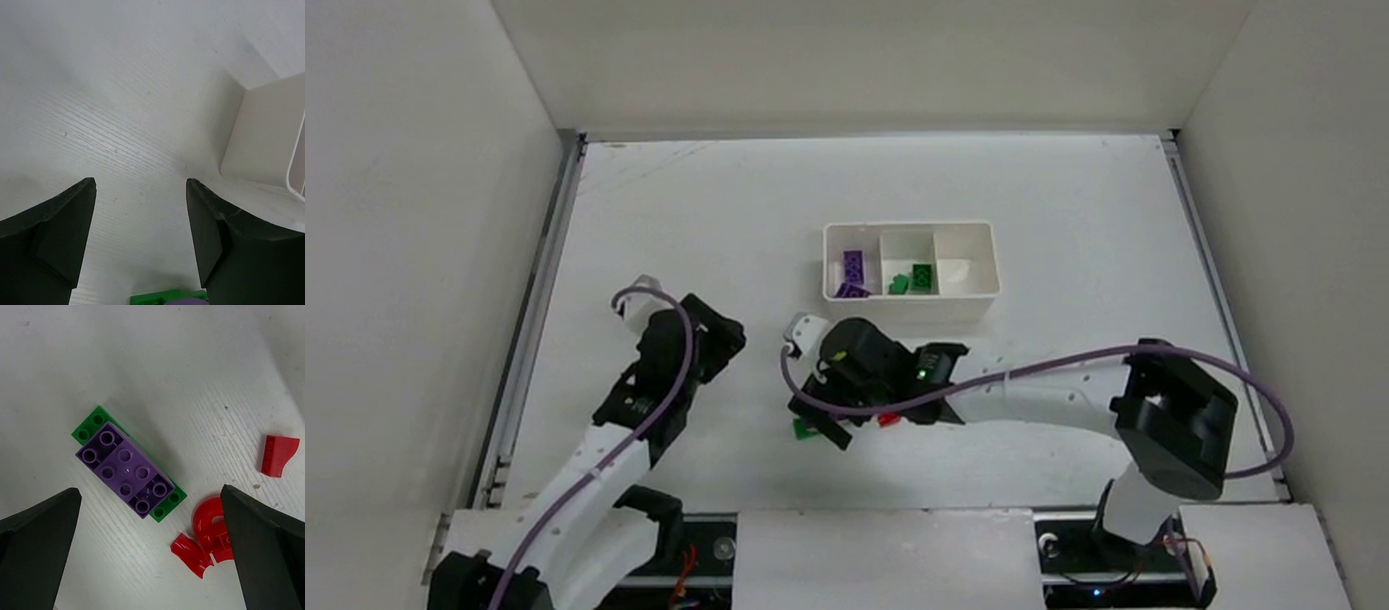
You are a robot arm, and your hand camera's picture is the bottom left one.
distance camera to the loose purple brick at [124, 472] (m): 0.165
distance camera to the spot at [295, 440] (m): 0.185
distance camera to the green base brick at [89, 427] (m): 0.188
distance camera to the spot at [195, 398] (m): 0.195
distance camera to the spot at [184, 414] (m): 0.197
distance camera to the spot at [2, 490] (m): 0.205
